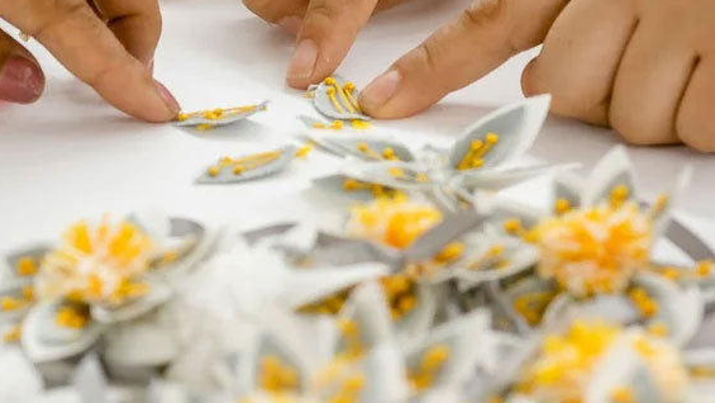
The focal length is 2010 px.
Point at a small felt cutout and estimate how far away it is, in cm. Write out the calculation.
Position in the image: (248, 166)
Endpoints: (196, 181), (298, 153)
Size in pixels = sqrt((298 - 196)^2 + (181 - 153)^2) = 106 px
Physical size: about 2.9 cm
Distance from the camera = focal length * physical size / size in pixels = 2010 * 2.9 / 106 = 55.0 cm
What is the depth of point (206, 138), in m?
0.57
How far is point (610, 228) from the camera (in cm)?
46.7
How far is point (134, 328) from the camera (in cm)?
45.7
